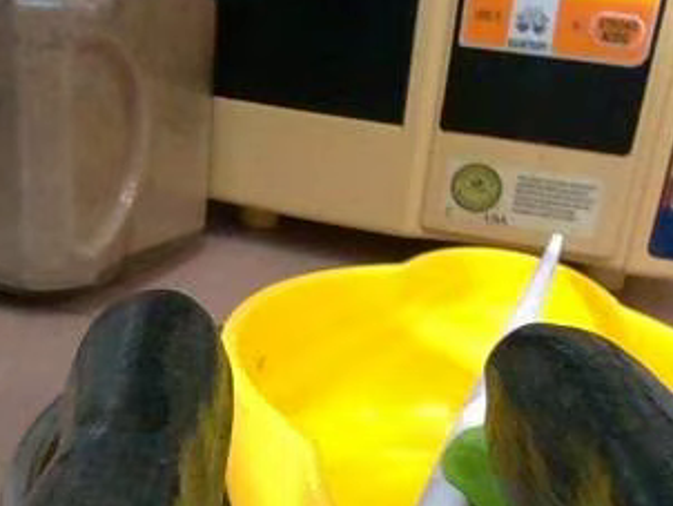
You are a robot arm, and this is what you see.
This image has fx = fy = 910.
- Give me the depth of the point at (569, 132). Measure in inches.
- 13.4 inches
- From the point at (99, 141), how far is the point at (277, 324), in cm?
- 12.8 centimetres
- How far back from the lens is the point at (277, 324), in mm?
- 199 millimetres
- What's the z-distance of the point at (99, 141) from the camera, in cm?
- 29.7 centimetres
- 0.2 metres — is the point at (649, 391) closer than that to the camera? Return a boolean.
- true
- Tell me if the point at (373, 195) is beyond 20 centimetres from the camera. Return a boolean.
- true
